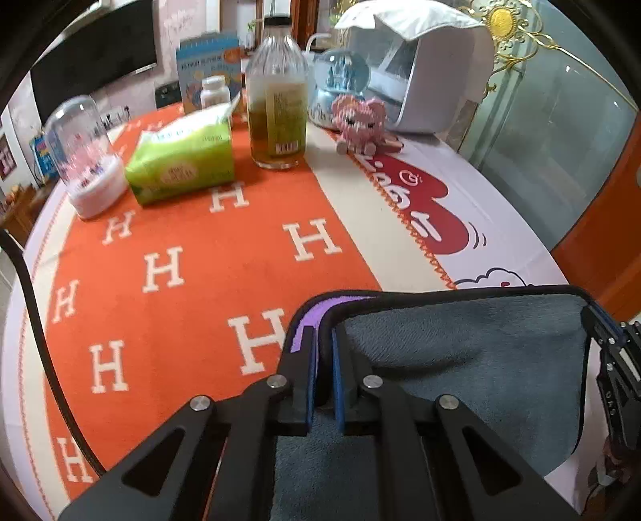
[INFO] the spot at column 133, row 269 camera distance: 0.198 m.
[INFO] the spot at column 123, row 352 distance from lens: 0.153 m.
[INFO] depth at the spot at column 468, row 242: 0.258 m.
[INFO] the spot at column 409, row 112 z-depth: 0.357 m.
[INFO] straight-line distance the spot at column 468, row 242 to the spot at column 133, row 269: 0.375 m.
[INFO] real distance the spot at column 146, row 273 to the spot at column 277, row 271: 0.133 m.
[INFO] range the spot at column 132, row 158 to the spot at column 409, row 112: 0.443 m.
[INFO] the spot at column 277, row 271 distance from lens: 0.212 m.
